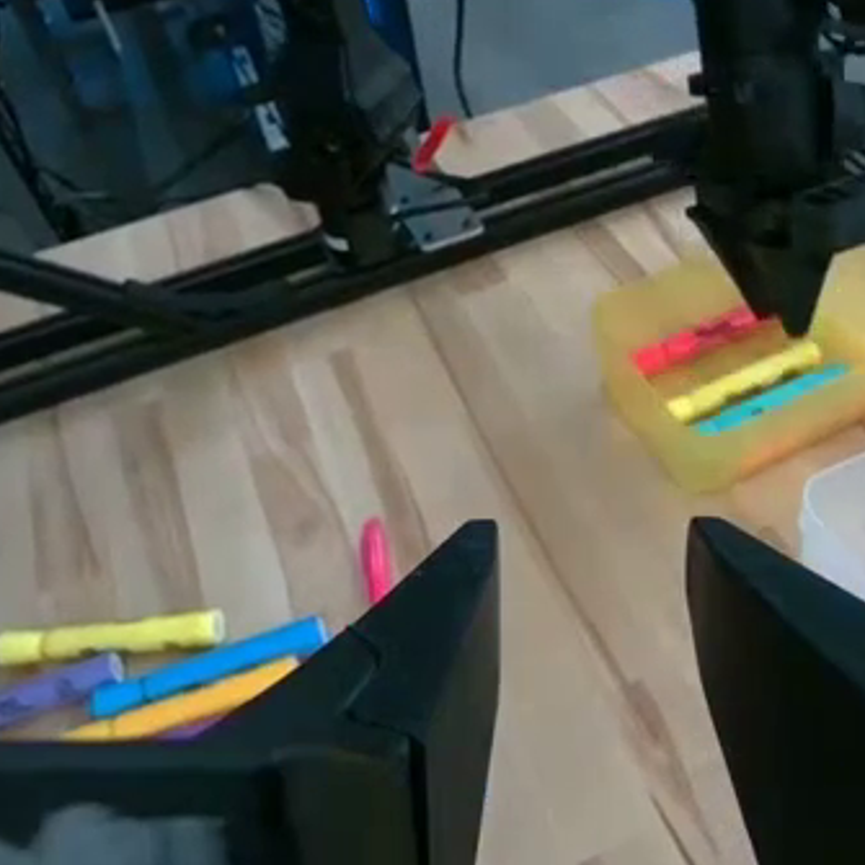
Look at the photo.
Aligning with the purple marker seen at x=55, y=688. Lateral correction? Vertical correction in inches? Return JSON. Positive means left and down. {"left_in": 10.0, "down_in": 8.8}
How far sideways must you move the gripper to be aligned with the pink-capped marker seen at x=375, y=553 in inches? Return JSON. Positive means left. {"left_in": 3.8}
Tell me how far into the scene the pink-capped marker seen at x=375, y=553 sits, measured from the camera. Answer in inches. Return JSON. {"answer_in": 18.7}
